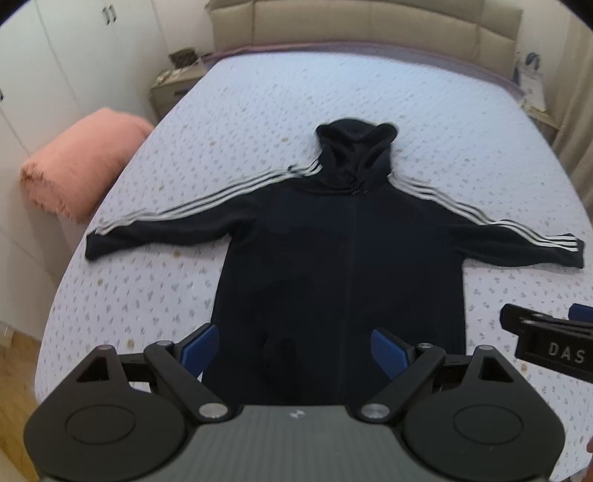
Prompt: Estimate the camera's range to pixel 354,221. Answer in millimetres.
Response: 604 mm

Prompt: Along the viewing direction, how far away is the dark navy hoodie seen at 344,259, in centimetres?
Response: 56 cm

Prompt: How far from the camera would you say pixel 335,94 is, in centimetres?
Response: 93 cm

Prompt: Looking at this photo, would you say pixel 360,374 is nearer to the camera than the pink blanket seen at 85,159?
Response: yes

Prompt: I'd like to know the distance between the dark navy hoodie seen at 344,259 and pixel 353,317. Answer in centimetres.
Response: 12 cm

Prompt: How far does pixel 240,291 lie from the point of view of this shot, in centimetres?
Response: 53 cm

